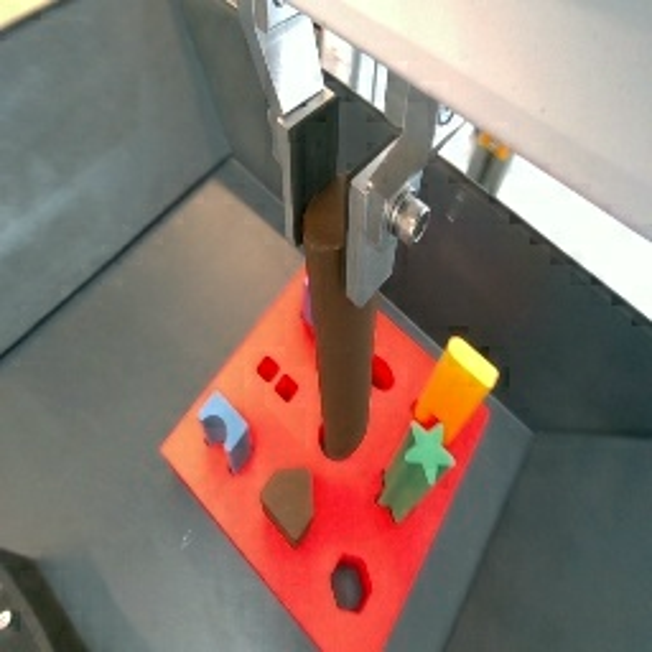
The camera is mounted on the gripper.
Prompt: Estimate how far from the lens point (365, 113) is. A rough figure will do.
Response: ~431 mm

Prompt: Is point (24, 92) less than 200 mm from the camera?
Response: No

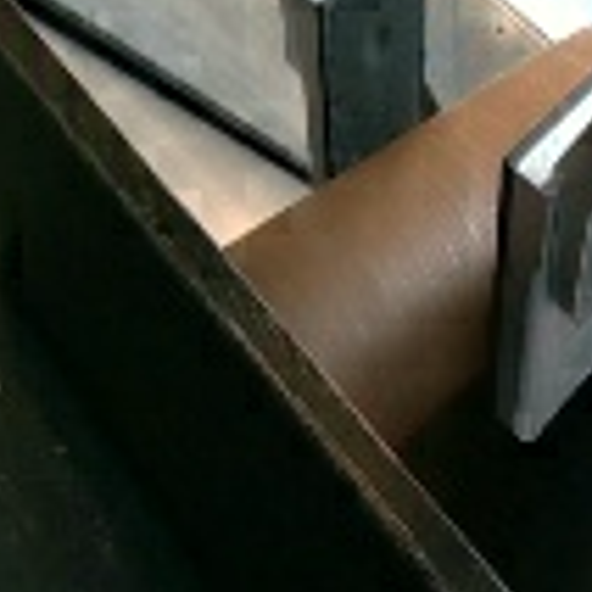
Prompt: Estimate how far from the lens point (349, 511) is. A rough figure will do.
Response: ~87 mm

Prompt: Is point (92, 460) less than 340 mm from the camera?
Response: Yes

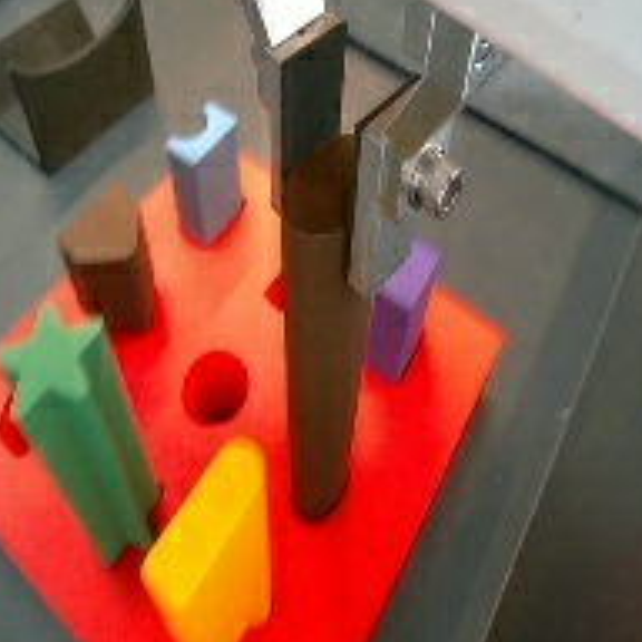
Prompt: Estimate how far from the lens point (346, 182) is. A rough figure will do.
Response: ~143 mm

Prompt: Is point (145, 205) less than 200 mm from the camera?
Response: No

